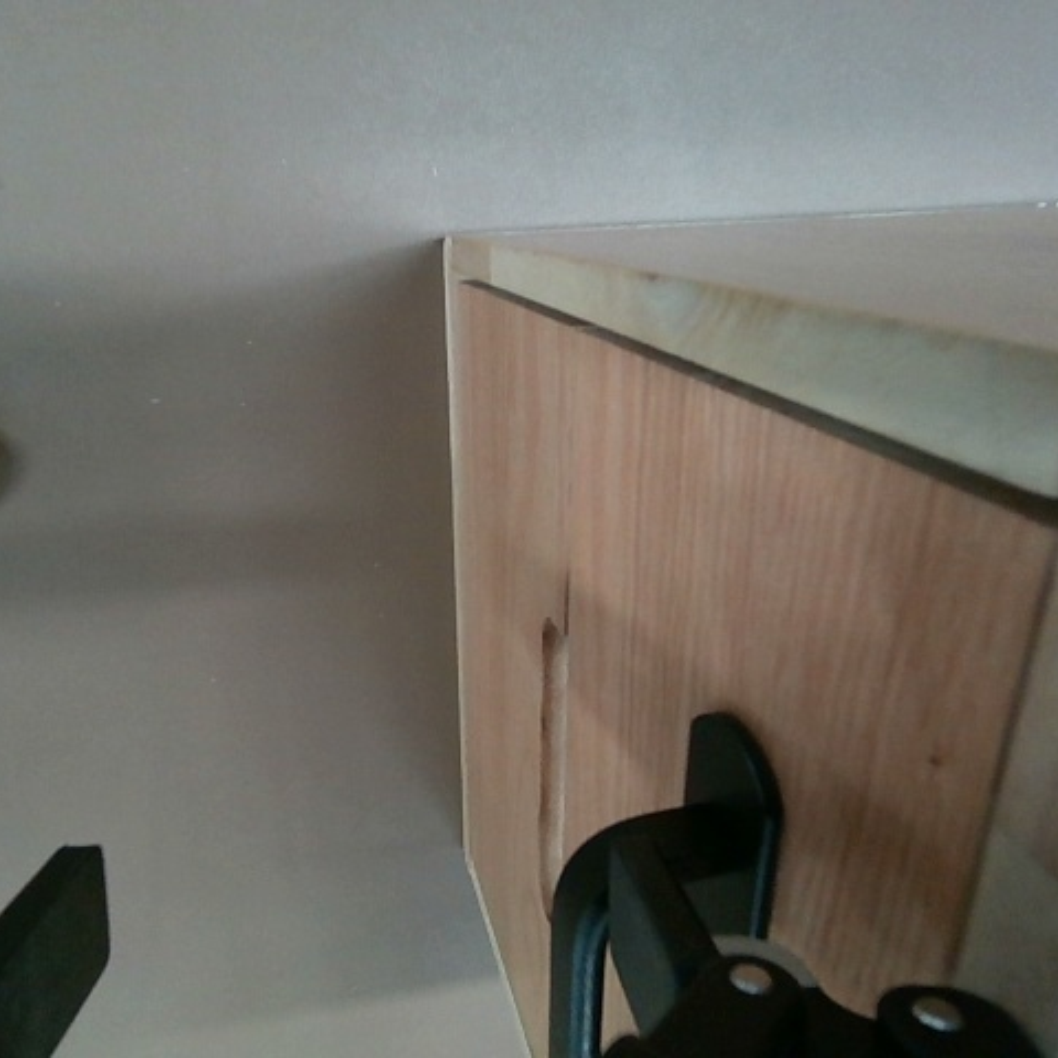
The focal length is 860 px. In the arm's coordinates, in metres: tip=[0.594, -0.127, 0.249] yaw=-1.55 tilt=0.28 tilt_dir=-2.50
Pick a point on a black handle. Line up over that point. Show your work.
Black handle: at (724, 774)
Spot straight below the gripper: (297, 456)
Offset right in the picture: about 0.067 m
Offset up in the picture: about 0.012 m (as if seen from straight overhead; perspective puts the point's pixel below the landing spot)
Picture right, in the arm's axes = (cos(yaw), sin(yaw)) = (cos(-1.55), sin(-1.55)) = (0.021, -1.000)
Picture up, in the arm's axes = (-sin(yaw), cos(yaw)) = (1.000, 0.021)
Move = offset right * picture right + offset up * picture up = 0.067 * (0.021, -1.000) + 0.012 * (1.000, 0.021) = (0.013, -0.067) m
Target = tip + move = (0.594, -0.127) + (0.013, -0.067) = (0.607, -0.194) m
Distance to move = sqrt(0.013^2 + (-0.067)^2) = 0.068 m
Already lined up (within 0.02 m)? 0.068 >= 0.02, so no
